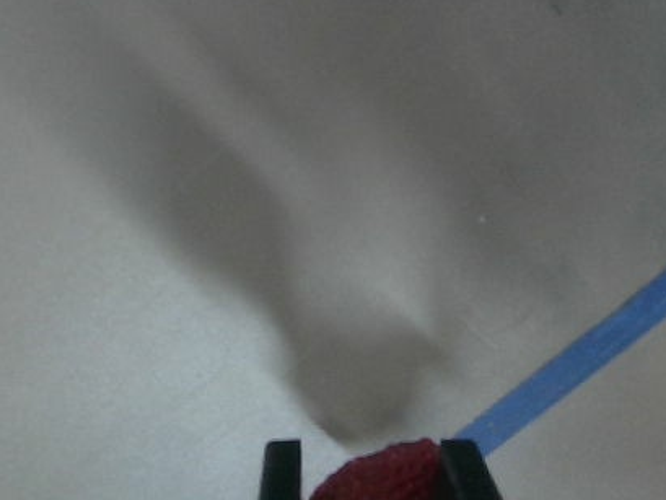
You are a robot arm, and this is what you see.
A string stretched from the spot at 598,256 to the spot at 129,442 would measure 0.115 m.
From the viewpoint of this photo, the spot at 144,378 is 0.171 m away.
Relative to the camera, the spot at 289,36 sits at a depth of 0.149 m.
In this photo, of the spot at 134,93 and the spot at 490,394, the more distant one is the spot at 490,394.
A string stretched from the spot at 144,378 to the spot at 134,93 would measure 0.064 m.
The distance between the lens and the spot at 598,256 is 0.170 m.
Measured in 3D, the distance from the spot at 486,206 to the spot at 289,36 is 0.055 m.
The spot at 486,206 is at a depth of 0.164 m.
